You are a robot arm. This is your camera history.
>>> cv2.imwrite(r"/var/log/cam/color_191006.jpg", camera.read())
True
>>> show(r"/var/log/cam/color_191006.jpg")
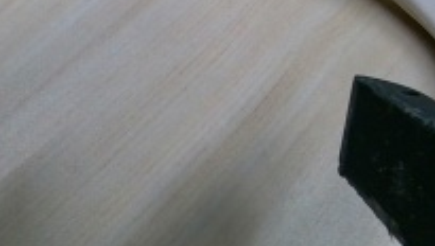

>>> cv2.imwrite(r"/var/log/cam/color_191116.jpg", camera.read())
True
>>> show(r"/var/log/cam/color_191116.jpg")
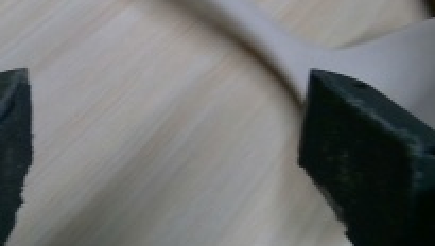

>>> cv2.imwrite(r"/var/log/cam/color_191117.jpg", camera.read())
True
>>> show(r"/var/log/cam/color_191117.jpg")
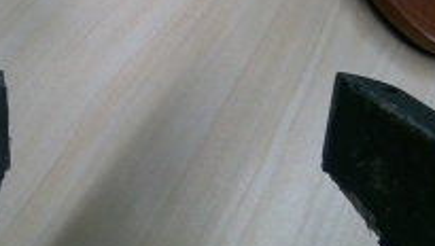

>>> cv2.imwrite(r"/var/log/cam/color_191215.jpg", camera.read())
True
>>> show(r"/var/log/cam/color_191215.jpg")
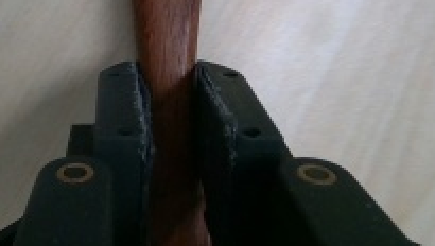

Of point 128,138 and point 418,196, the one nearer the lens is point 128,138.
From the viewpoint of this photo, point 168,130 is 94 mm away.
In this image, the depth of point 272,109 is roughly 127 mm.
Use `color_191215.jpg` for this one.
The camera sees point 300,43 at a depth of 128 mm.
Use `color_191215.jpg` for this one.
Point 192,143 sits 97 mm from the camera.
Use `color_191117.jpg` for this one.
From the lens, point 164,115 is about 171 mm away.
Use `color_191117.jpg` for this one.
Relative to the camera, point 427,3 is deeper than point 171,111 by 47 mm.
